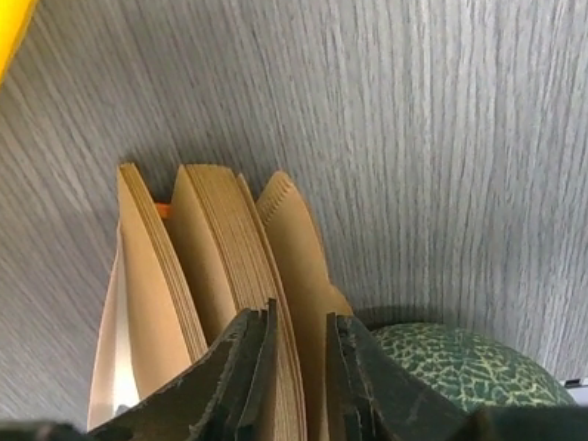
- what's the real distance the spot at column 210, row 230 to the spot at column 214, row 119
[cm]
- approx. 3.4 cm
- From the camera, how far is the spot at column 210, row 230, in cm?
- approx. 16.1 cm
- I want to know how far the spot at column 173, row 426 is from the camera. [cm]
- approx. 7.2 cm
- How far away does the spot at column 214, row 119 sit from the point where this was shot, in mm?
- approx. 172 mm
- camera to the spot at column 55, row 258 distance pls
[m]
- approx. 0.211 m
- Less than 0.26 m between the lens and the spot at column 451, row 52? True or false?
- true
